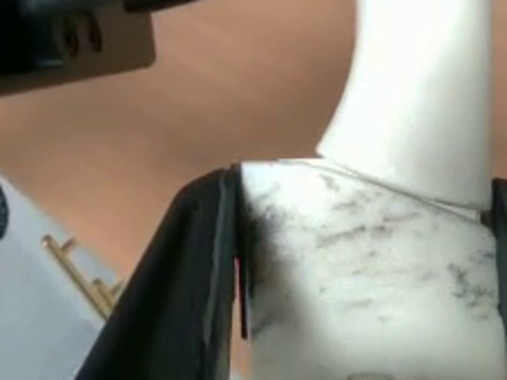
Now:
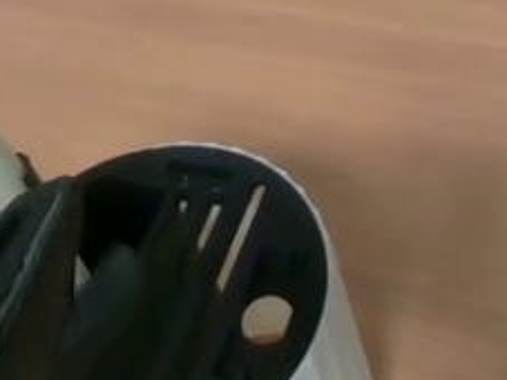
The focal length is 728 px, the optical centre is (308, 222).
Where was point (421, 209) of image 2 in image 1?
out of view
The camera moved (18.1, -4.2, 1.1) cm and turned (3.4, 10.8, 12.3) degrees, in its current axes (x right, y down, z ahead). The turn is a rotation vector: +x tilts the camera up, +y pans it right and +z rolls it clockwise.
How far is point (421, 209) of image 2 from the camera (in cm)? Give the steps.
In image 1: out of view, so can't triangulate
Depth by eye ≈ 54.8 cm
